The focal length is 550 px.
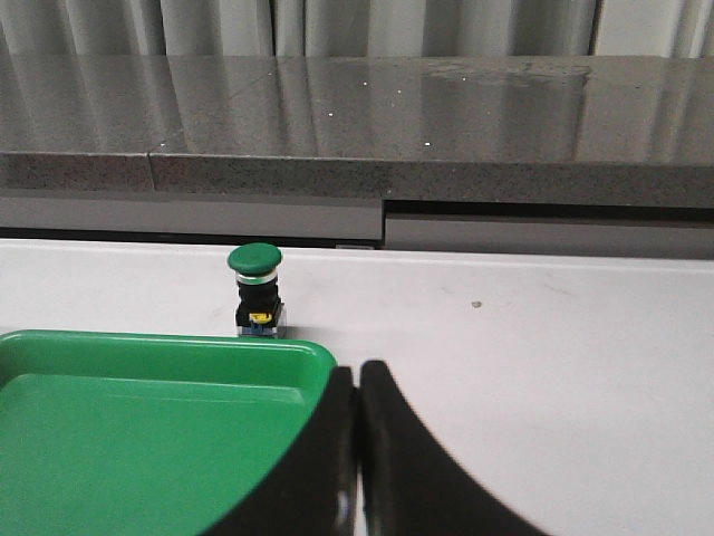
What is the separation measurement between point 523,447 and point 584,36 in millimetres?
978

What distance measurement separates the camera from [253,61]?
974 millimetres

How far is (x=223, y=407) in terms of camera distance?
0.36 m

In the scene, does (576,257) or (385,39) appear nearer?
(576,257)

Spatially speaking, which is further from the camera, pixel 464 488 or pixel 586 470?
pixel 586 470

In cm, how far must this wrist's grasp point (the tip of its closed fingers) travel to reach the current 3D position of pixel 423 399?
26.3

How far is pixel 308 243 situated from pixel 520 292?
0.713 ft

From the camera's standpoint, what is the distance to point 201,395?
1.223 feet

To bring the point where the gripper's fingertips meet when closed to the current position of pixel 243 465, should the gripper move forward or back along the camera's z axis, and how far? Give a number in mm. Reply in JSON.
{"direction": "forward", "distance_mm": 203}

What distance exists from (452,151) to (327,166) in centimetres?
12.0

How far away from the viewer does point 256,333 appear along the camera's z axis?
0.39 meters

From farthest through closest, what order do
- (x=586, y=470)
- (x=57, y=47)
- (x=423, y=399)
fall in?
(x=57, y=47) → (x=423, y=399) → (x=586, y=470)

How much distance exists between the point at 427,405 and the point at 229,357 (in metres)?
0.14

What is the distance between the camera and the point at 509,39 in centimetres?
111.1

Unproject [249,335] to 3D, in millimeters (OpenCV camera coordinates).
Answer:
(-75, 58, 397)

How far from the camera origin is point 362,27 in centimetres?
114.6

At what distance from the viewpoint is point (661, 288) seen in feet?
1.59

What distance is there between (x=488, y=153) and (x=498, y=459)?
290 mm

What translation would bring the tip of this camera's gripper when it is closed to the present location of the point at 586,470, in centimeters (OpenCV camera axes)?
(12.9, 9.0, 19.8)

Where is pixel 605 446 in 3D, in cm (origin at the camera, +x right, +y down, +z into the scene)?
(15.0, 11.4, 33.0)

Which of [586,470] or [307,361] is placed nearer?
[586,470]

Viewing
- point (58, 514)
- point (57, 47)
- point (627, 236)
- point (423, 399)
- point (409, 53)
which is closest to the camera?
point (58, 514)

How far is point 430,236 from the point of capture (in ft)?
1.81

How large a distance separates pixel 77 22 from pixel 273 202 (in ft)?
3.12

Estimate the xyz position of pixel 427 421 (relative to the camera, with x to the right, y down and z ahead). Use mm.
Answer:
(47, 105, 349)

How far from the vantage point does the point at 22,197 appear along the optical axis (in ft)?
1.87

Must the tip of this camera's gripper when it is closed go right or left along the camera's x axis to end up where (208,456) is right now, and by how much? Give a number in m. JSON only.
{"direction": "left", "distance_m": 0.089}
